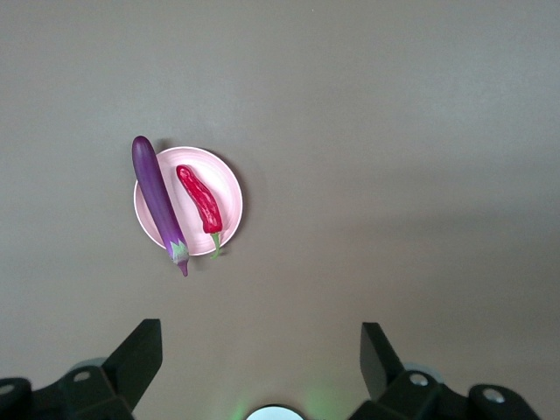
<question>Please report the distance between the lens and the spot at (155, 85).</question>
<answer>About 58.9 centimetres from the camera.</answer>
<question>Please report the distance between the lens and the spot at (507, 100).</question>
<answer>About 56.6 centimetres from the camera.</answer>
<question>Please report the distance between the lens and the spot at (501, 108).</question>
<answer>About 56.9 centimetres from the camera.</answer>
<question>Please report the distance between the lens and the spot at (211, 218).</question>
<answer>About 58.8 centimetres from the camera.</answer>
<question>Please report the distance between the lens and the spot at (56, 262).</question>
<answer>About 66.7 centimetres from the camera.</answer>
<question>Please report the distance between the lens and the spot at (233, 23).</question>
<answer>About 56.2 centimetres from the camera.</answer>
